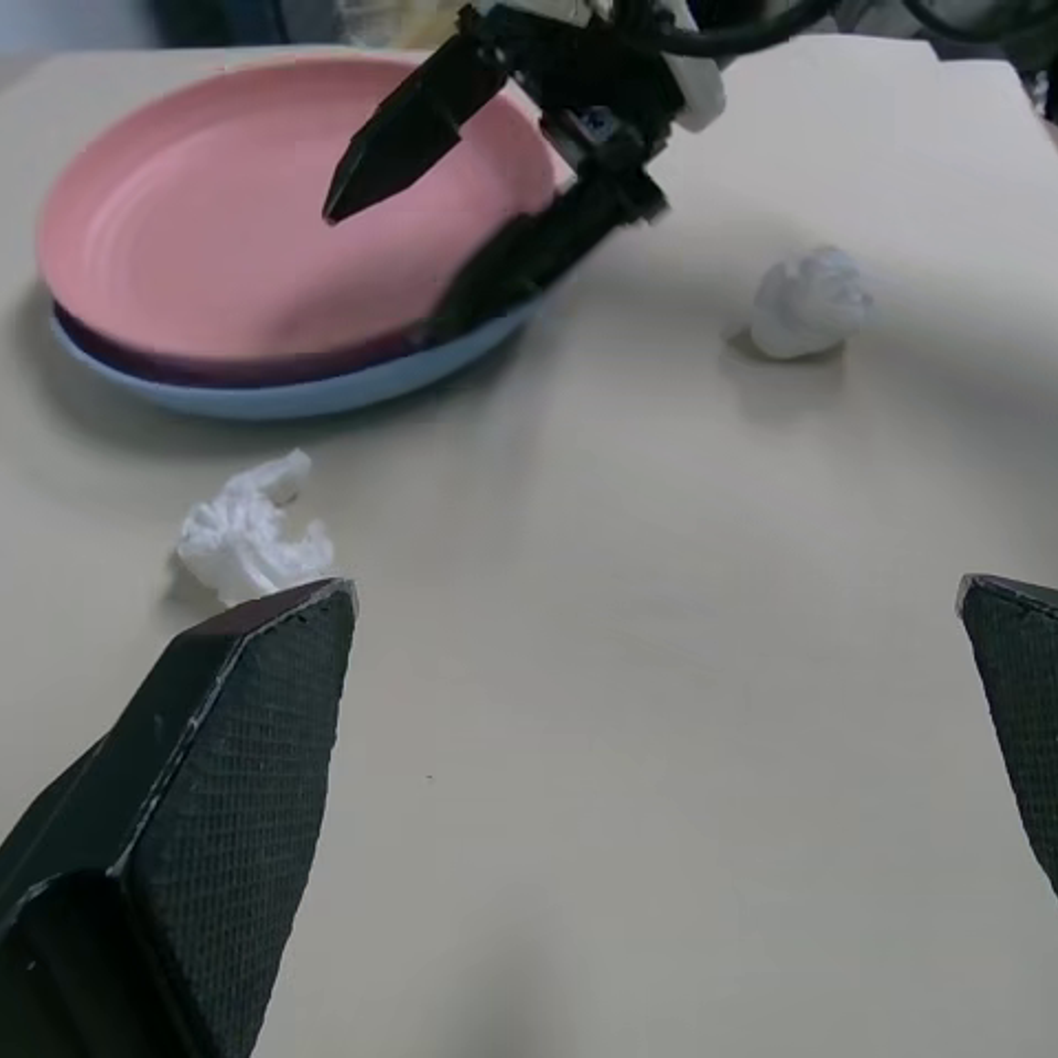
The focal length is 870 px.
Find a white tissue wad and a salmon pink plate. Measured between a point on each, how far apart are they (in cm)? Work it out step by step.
White tissue wad: at (810, 303), depth ≈ 29.1 cm
Salmon pink plate: at (188, 247), depth ≈ 34.8 cm
Difference in the image plane ≈ 23.8 cm
Depth difference = 34.8 - 29.1 = 5.7 cm
Total distance = √(difference in the image plane² + depth difference²) = √(23.8² + 5.7²) = 24.5 cm
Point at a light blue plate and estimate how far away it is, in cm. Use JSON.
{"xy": [380, 384], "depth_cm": 27.3}
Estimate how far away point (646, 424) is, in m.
0.280
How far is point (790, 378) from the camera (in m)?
0.294
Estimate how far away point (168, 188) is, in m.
0.365
